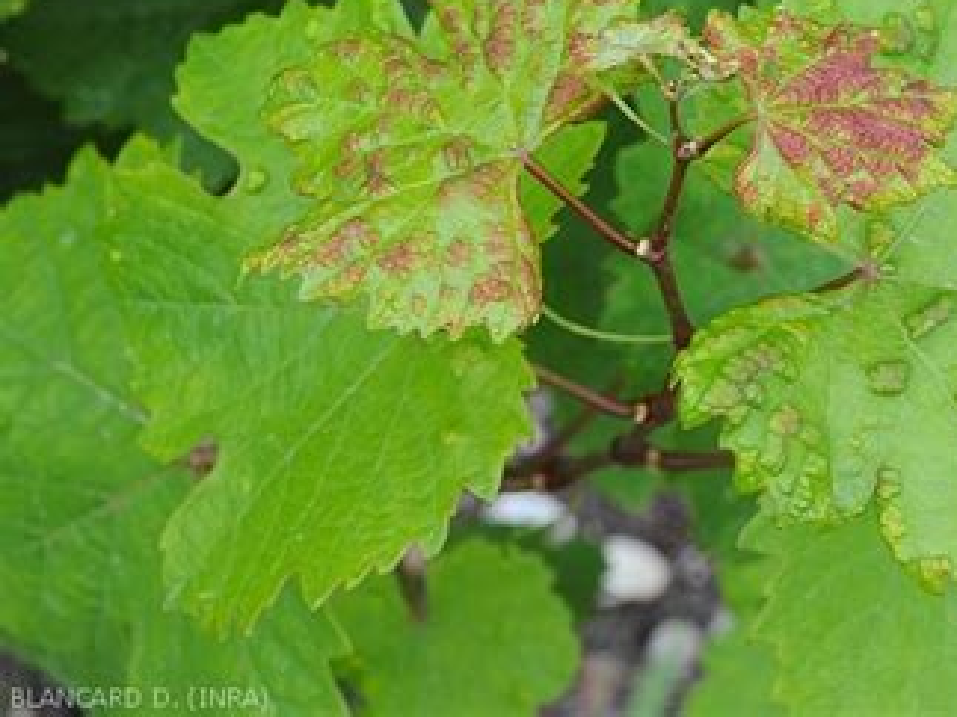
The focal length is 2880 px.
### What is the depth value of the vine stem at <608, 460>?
57.9 centimeters

